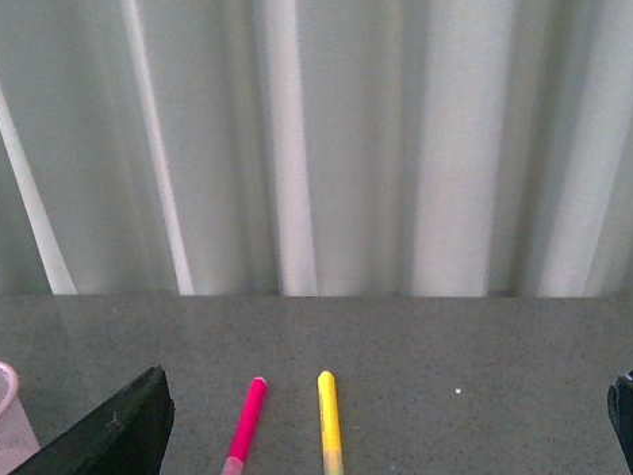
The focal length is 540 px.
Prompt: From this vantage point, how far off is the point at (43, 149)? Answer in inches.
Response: 23.7in.

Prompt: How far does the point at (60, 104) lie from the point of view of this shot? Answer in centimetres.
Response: 59.5cm.

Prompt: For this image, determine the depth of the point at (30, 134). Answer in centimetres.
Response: 58.6cm.

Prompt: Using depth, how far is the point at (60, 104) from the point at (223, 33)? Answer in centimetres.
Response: 19.5cm.

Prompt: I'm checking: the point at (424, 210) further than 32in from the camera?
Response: Nope.

